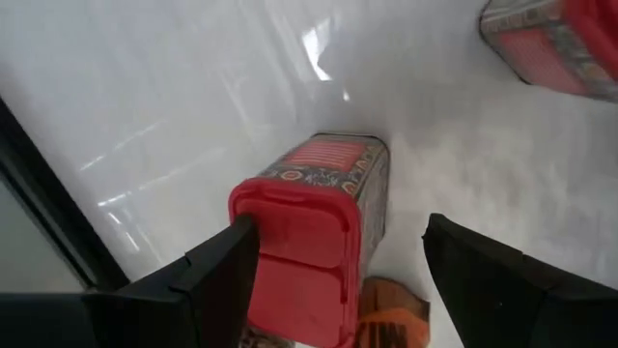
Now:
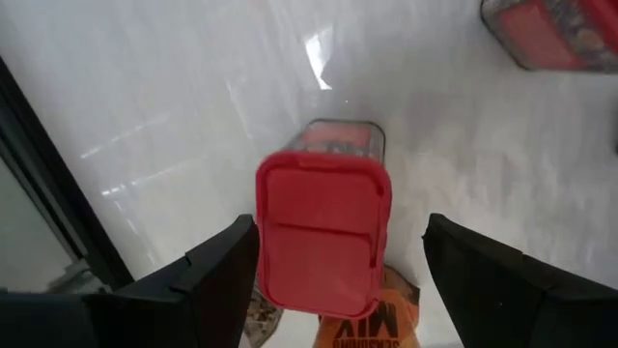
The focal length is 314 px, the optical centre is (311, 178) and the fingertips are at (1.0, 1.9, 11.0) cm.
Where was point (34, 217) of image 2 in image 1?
[30, 235]
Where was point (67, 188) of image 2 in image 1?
[62, 202]
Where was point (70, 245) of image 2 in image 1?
[72, 262]
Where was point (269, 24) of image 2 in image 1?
[263, 20]
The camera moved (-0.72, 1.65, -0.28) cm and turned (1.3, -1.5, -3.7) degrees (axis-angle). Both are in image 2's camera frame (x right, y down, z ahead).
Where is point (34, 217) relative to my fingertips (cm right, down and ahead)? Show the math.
Match in image 1: (30, 235)
Lens distortion: small
Without the rotation = (30, 235) rotated by (-1.3, 1.5, 3.7) degrees = (40, 223)
Parallax in x = 40 − 34 = 6 px, too small to triangulate
Estimated depth ≈ 22.4 cm
Right of the camera ≈ -20.1 cm
Down from the camera ≈ 2.9 cm
Offset = (right, down, depth) − fingertips = (-20.1, 2.9, 22.4) − (1.0, 1.9, 11.0) = (-21.1, 1.0, 11.4) cm
Between the fingers? no
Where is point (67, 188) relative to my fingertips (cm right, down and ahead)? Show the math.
Match in image 1: (62, 202)
Lens distortion: small
Without the rotation = (62, 202) rotated by (-1.3, 1.5, 3.7) degrees = (74, 193)
Parallax in x = 74 − 67 = 7 px, too small to triangulate
Estimated depth ≈ 21.6 cm
Right of the camera ≈ -17.1 cm
Down from the camera ≈ 0.7 cm
Offset = (right, down, depth) − fingertips = (-17.1, 0.7, 21.6) − (1.0, 1.9, 11.0) = (-18.1, -1.2, 10.6) cm
Between the fingers? no
